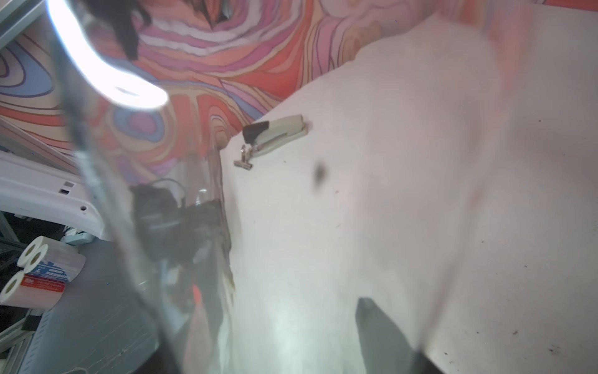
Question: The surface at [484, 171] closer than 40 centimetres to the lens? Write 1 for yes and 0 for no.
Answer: 1

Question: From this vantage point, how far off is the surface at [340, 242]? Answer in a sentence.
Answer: As far as I can tell, the surface at [340, 242] is 30.5 centimetres from the camera.

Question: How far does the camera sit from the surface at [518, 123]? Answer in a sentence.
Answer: The surface at [518, 123] appears at a camera distance of 28.9 centimetres.

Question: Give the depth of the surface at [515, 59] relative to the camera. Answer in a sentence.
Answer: The photo places the surface at [515, 59] at a depth of 34.3 centimetres.

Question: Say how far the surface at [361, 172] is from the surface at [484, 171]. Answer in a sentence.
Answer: Measured in 3D, the distance from the surface at [361, 172] to the surface at [484, 171] is 15.5 centimetres.

